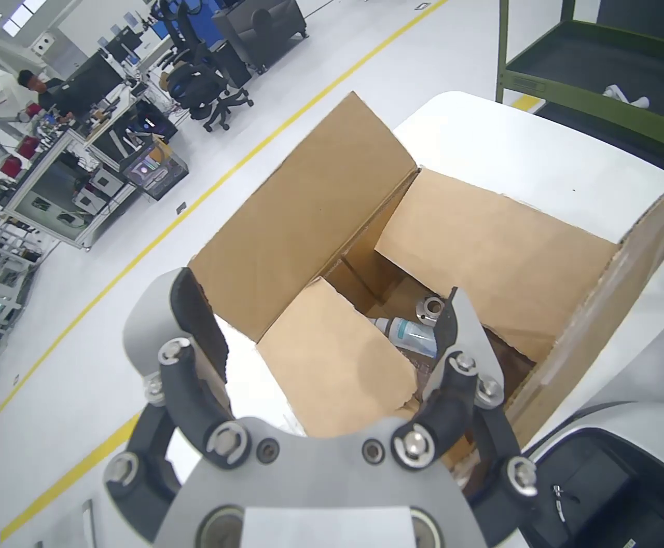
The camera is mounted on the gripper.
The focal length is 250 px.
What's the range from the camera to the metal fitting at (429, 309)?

about 36.5 cm

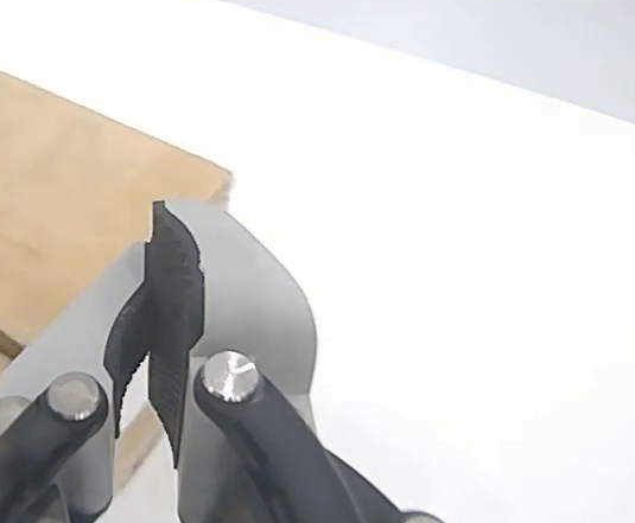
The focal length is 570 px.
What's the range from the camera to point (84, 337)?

about 9.4 cm

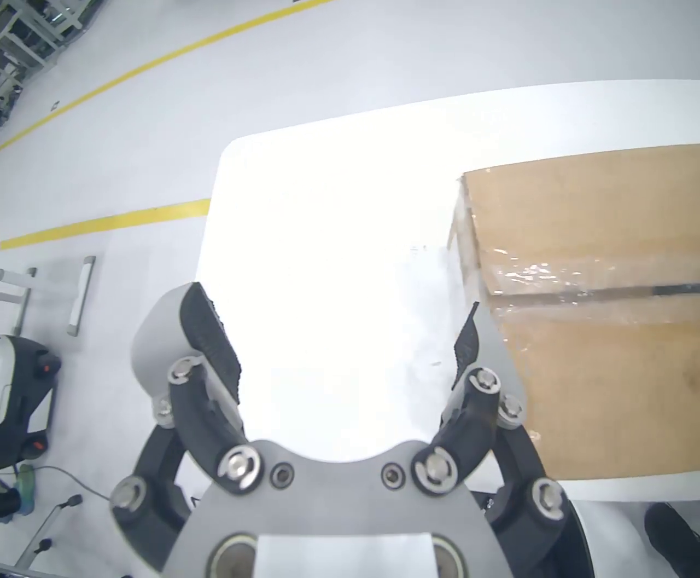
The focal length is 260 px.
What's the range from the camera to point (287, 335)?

about 41.8 cm

